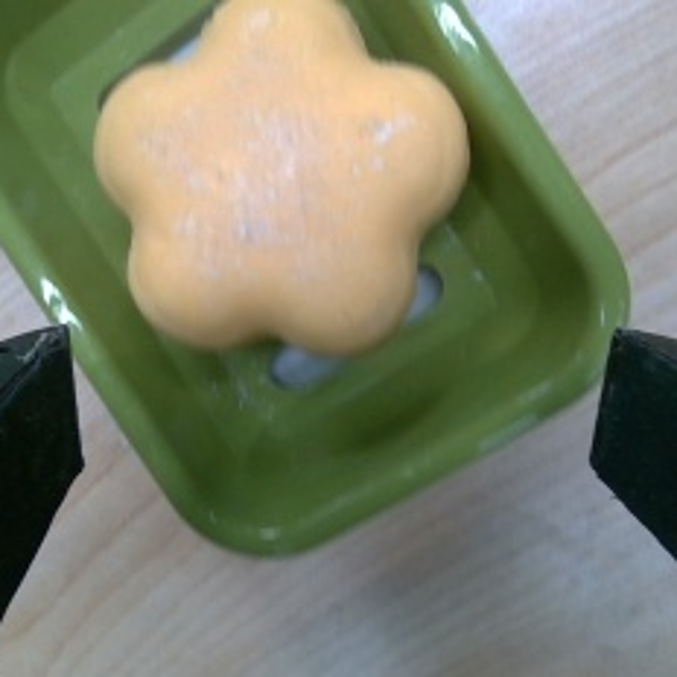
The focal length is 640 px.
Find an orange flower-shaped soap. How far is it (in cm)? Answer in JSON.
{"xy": [284, 161], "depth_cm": 9.8}
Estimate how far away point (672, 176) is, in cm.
13.3
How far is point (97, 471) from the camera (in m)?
0.16
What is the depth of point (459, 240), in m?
0.13
